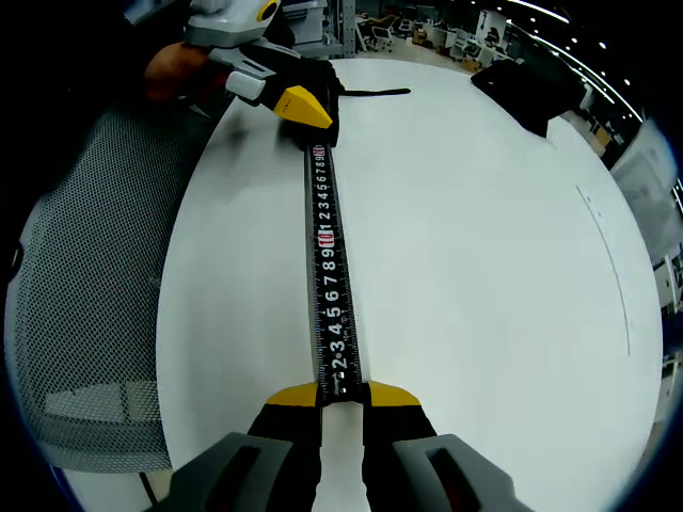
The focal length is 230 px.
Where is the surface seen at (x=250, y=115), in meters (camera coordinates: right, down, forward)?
(-0.128, -0.210, 0.236)

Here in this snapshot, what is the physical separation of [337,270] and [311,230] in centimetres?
3.5

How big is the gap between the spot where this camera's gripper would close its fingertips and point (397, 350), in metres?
0.033

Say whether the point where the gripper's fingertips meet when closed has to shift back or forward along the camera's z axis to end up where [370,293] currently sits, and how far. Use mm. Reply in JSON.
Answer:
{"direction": "forward", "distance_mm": 22}

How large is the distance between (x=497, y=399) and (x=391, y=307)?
112 millimetres

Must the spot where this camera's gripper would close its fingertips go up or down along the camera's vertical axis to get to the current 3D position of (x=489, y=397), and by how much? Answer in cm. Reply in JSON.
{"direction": "down", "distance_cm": 3.0}

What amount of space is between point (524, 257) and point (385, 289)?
0.454 ft

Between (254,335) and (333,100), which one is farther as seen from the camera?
(333,100)

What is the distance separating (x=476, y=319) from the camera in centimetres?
14.0

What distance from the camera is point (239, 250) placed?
6.31 inches

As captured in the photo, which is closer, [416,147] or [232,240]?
[232,240]

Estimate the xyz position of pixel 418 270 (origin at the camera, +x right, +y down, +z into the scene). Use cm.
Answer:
(5.3, 0.0, 15.4)

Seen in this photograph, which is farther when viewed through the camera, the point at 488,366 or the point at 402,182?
the point at 402,182

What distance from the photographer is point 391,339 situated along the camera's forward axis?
0.448 ft

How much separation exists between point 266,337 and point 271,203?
0.107m

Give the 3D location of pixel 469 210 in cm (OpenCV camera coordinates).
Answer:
(11.0, -5.2, 17.3)

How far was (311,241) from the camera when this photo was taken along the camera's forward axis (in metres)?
0.147

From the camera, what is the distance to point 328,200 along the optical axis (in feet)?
0.527

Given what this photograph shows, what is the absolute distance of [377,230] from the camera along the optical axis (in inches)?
6.49

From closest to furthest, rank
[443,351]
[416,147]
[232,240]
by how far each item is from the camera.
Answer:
[443,351], [232,240], [416,147]

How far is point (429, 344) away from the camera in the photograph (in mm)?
135

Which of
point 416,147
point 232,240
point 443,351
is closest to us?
point 443,351

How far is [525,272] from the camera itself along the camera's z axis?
0.500 feet

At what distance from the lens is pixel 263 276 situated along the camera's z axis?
15.2 cm

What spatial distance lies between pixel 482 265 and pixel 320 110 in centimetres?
18.2

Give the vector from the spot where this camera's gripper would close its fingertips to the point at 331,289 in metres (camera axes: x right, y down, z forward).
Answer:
(-0.011, -0.050, 0.005)

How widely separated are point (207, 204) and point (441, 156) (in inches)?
9.34
